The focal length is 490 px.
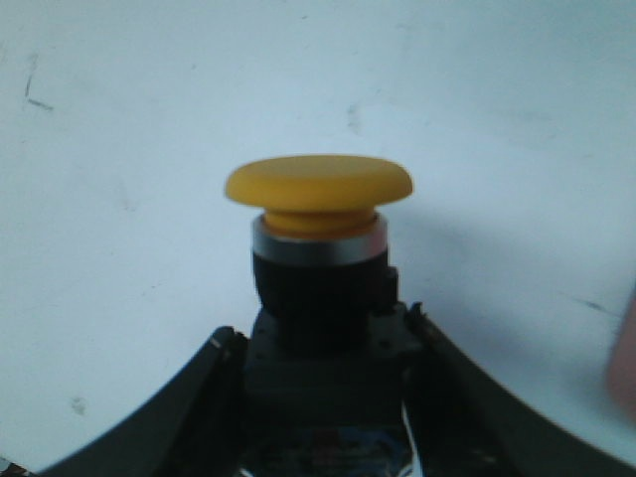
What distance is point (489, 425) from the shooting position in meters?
0.071

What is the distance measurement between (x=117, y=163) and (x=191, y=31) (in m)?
0.083

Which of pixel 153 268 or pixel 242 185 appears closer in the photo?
pixel 242 185

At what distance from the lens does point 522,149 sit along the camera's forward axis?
0.799 feet

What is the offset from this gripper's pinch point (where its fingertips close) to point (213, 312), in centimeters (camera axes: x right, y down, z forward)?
(-5.8, 1.5, 14.9)

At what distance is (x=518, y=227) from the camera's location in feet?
0.801

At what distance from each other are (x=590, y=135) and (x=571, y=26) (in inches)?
2.13

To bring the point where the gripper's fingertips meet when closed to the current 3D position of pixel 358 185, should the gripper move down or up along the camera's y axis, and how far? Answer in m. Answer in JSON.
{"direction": "up", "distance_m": 0.040}

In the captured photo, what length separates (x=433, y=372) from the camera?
90mm

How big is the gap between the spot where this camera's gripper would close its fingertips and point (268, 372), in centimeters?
2.5

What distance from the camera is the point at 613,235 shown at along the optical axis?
23.7 cm

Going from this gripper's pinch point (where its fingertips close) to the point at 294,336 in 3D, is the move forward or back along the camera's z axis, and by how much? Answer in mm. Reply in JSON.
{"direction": "back", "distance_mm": 19}

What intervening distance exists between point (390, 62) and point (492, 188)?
83mm

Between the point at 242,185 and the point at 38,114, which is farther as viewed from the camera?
the point at 38,114

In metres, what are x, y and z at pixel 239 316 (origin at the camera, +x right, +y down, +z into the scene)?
(-0.040, 0.048, 0.264)

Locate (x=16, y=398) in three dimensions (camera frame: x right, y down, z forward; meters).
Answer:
(-0.171, 0.098, 0.282)

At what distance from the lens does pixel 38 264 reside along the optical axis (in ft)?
0.917

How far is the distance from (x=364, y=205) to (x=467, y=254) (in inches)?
6.74

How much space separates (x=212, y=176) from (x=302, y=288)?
184 millimetres

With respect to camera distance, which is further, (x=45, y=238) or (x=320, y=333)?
(x=45, y=238)

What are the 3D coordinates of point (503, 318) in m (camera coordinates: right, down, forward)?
(0.094, 0.046, 0.245)

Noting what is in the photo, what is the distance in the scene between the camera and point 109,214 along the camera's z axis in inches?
10.76

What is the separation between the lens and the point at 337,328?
0.097m

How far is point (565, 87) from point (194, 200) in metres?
0.197

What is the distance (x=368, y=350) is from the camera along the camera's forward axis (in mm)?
99
